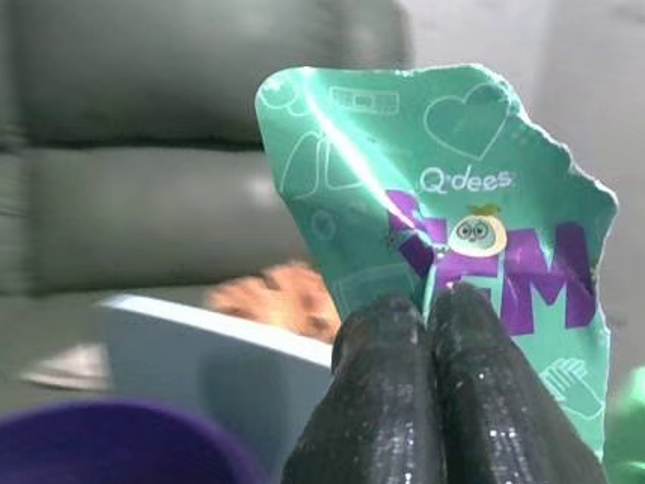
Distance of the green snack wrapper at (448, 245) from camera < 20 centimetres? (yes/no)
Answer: Yes
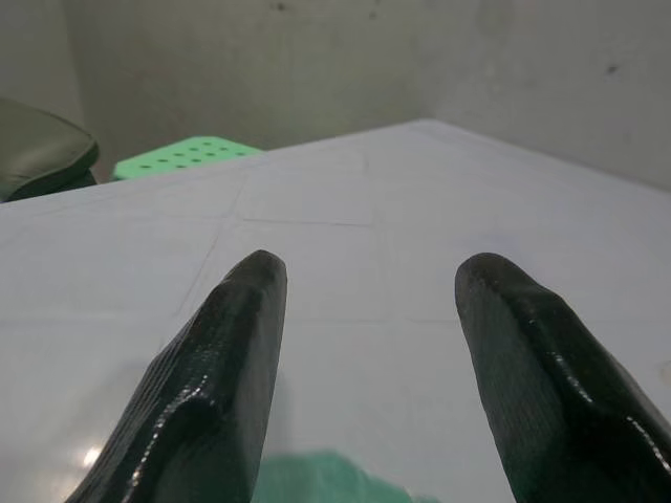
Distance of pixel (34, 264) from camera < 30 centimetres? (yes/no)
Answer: Yes
